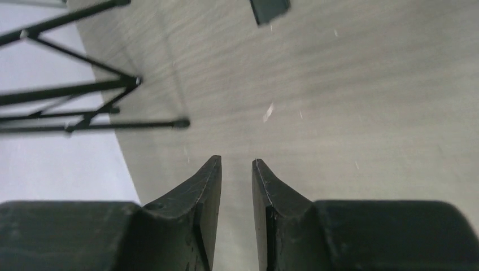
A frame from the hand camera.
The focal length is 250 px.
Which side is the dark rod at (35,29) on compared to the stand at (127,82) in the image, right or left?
left
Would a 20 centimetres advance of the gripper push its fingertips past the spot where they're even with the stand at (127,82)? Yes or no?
no
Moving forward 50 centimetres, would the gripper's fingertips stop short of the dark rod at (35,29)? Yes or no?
no
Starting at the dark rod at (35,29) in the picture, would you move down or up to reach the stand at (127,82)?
down
